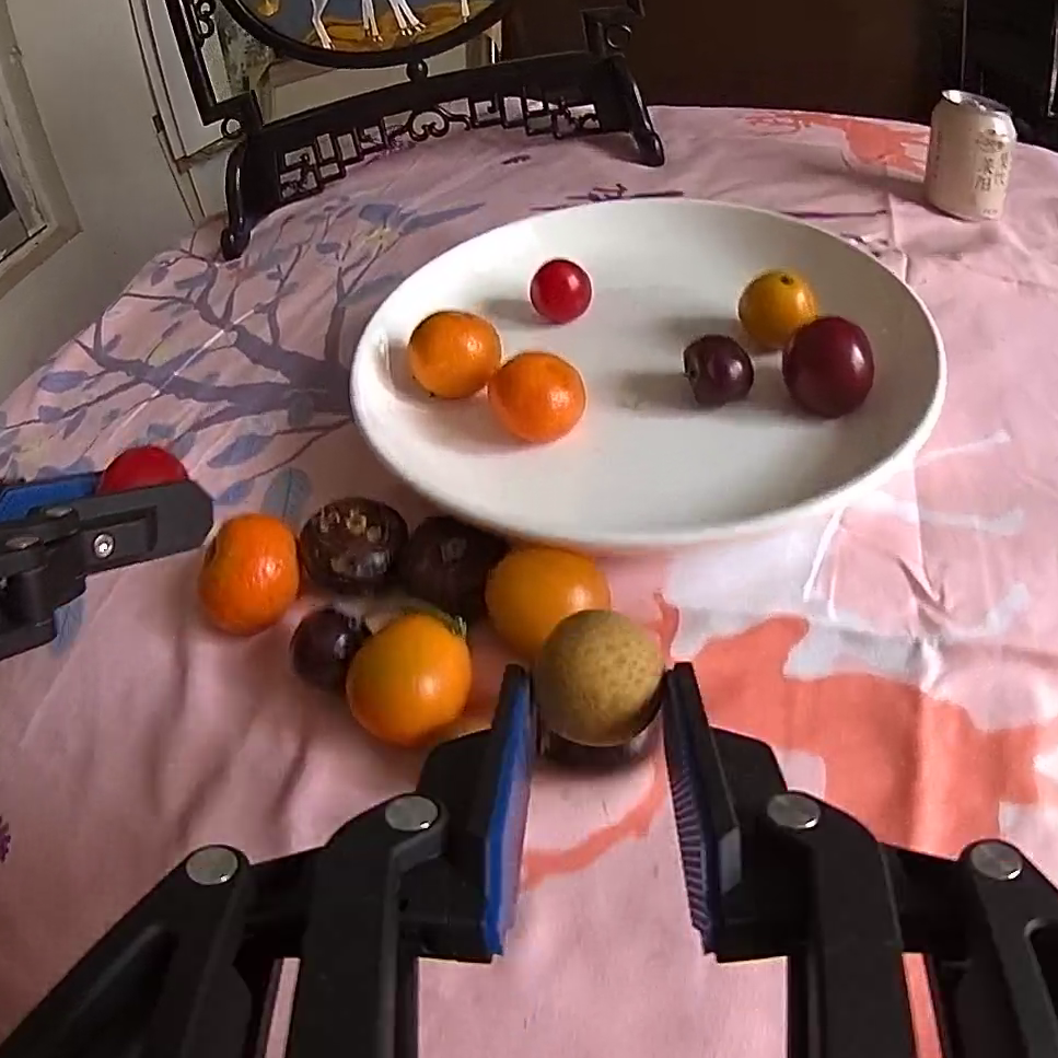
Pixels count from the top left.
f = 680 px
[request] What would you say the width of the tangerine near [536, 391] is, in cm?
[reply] Best guess: 3.6 cm.
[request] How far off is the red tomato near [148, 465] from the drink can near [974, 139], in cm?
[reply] I get 49.6 cm.
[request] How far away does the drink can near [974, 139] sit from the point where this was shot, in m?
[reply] It's 0.359 m away.
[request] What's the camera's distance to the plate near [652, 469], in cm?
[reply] It's about 25.3 cm away.
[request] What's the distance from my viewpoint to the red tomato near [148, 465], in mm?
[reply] It's about 153 mm away.
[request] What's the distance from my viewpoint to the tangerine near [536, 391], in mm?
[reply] Its depth is about 250 mm.
